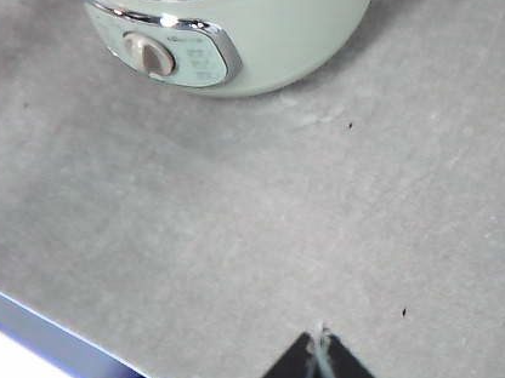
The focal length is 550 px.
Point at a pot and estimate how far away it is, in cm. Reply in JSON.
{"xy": [253, 34], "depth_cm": 38.8}
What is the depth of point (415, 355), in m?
0.40
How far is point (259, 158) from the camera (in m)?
0.46
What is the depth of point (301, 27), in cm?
40.2
